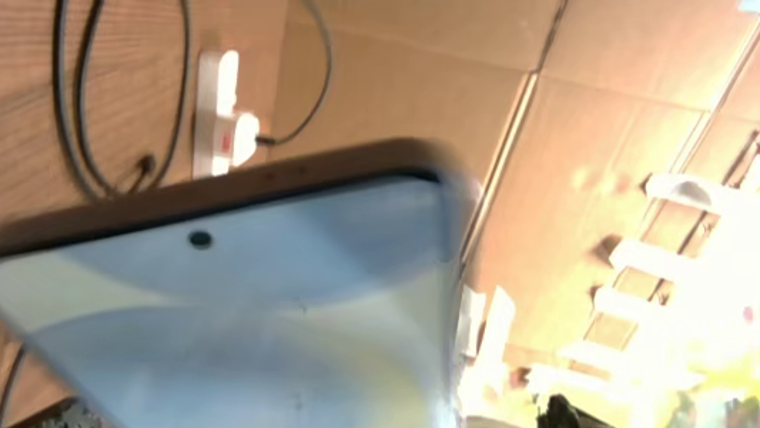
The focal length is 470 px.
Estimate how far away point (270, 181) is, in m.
0.061
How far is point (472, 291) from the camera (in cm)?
101.8
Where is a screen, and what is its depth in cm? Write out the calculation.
Pixel: (265, 314)
Edge pixels: (9, 325), (454, 325)
Size in the image = 454 - 9 = 445 px
Real size ≈ 7.1 cm
Depth = focal length · real size / size in the image = 470 · 7.1 / 445 = 7.5 cm
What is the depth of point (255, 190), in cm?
6.0
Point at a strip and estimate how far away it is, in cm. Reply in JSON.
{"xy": [217, 129], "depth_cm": 48.0}
